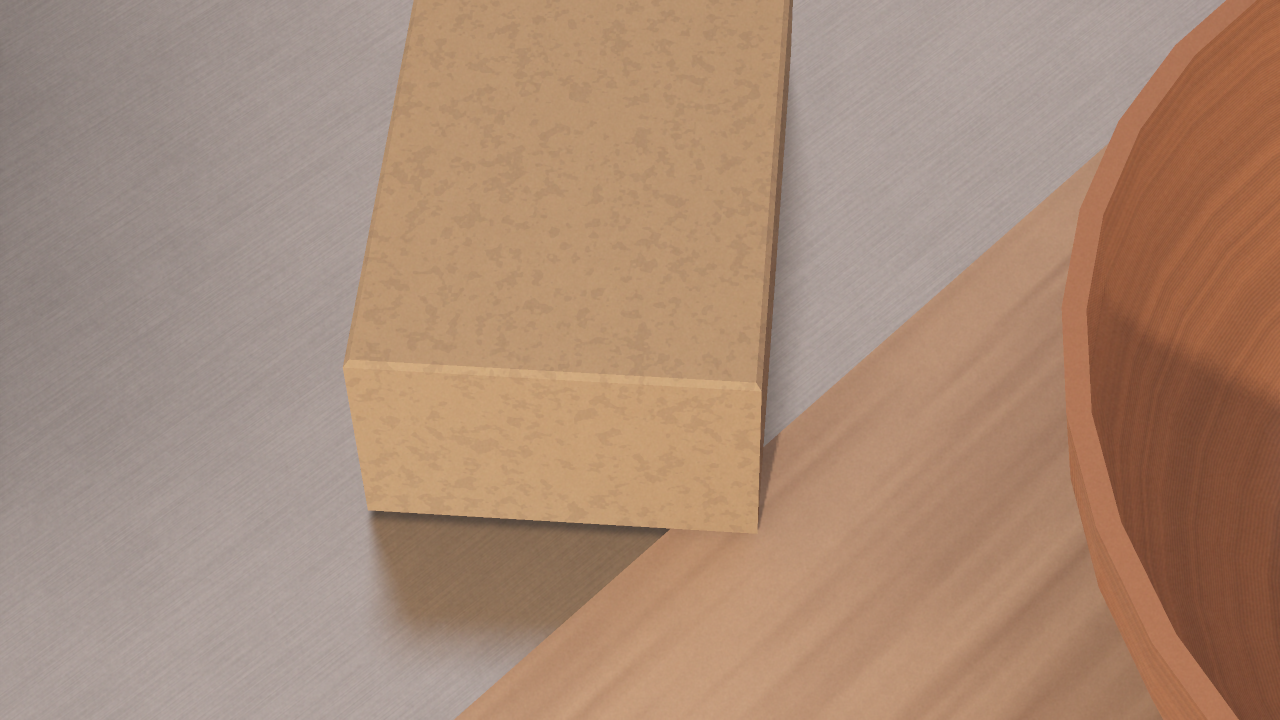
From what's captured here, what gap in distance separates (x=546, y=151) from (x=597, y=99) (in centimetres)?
1.2

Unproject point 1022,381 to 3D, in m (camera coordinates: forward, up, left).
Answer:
(0.396, -0.003, -0.057)

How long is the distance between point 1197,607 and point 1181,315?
0.137 ft

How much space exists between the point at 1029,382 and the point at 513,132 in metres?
0.086

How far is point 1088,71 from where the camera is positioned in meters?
0.435

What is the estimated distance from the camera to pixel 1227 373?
1.206ft

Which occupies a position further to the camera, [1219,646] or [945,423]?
[945,423]

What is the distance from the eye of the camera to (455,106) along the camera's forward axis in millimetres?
384

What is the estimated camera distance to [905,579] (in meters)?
0.375

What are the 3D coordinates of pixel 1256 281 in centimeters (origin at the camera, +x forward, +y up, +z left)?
(37.3, 1.1, -8.7)

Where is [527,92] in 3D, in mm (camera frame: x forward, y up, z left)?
(385, 39, 16)

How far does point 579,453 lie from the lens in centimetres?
36.7

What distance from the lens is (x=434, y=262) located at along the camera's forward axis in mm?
366

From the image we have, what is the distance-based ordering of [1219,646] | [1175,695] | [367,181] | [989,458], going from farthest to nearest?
[367,181] → [989,458] → [1219,646] → [1175,695]

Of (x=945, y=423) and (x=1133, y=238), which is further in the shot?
(x=945, y=423)

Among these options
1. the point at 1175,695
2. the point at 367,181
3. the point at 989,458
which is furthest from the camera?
the point at 367,181

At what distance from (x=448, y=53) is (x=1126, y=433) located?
11.6 centimetres

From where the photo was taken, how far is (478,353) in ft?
1.168

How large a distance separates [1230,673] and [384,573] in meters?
0.119

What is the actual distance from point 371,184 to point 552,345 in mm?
77

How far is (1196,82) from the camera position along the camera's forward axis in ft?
1.152

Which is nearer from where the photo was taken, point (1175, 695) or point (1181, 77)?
point (1175, 695)

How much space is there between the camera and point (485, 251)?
0.367 meters
